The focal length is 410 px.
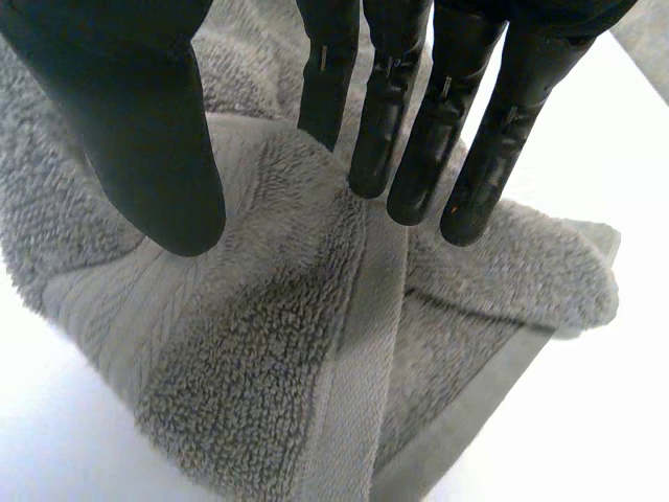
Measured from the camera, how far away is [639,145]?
0.46 metres

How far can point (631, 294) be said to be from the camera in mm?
344

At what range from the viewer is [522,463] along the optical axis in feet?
0.84

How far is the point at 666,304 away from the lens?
346 millimetres

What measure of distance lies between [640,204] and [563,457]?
11.17 inches

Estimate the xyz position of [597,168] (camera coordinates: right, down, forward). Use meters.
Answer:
(0.272, -0.080, 0.416)

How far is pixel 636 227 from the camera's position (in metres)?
0.39

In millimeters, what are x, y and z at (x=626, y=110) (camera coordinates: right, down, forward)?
(352, -164, 486)

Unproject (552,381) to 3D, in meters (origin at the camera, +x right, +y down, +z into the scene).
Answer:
(0.154, 0.093, 0.285)

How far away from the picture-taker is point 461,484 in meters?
0.24

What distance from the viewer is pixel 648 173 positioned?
44.3cm

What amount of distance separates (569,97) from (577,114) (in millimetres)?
24

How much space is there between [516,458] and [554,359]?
3.00 inches

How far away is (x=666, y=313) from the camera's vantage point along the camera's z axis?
341mm

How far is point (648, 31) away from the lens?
53.7cm
